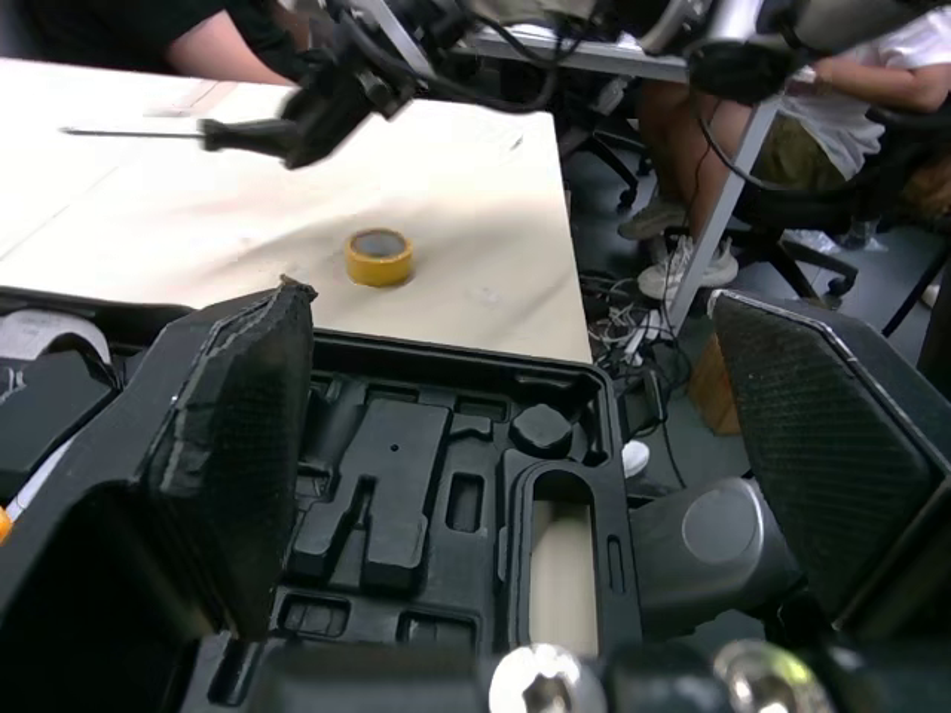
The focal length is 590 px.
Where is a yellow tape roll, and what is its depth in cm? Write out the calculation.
Position in the image: (378, 253)
Endpoints: (346, 257), (410, 257)
Size in the image = 410 − 346 = 64 px
Actual size ≈ 4.3 cm
Distance = focal length × actual size / size in the image = 590 × 4.3 / 64 = 39.6 cm
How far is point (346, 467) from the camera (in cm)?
25.5
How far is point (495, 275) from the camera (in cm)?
43.2
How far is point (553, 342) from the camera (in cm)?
37.7
